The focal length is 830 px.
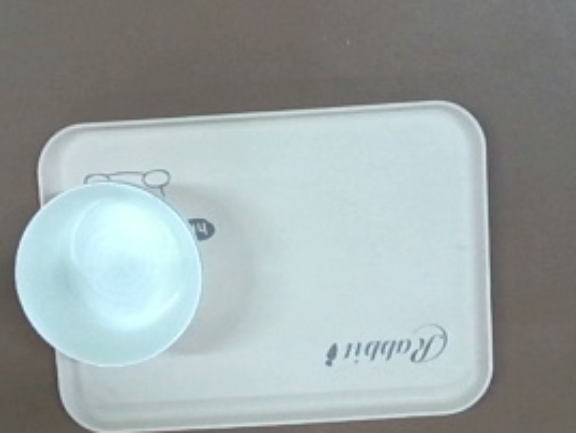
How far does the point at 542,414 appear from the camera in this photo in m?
0.60

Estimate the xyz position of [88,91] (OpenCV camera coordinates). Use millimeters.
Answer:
(-137, -86, 566)

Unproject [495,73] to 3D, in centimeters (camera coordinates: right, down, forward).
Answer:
(14.1, -9.7, 56.9)

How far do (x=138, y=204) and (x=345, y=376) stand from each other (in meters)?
0.19

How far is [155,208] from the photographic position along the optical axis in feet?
1.75

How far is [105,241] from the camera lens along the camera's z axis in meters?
0.56

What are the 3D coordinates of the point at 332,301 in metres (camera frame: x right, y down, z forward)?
(0.031, 0.060, 0.587)

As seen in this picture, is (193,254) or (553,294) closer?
(193,254)

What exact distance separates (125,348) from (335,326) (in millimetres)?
147

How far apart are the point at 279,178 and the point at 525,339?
0.21 metres

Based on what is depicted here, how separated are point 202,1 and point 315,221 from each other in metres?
0.17

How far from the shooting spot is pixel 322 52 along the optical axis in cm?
56.5

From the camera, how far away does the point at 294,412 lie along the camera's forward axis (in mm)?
597

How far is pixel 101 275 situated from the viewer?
1.857ft

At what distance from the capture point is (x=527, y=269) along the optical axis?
1.927 ft

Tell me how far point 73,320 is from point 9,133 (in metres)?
0.14

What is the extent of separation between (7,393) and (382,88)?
0.34 m

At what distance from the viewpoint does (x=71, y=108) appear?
567mm

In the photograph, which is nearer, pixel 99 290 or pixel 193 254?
pixel 193 254

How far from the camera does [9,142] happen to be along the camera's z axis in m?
0.57

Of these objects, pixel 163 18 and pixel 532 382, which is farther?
pixel 532 382
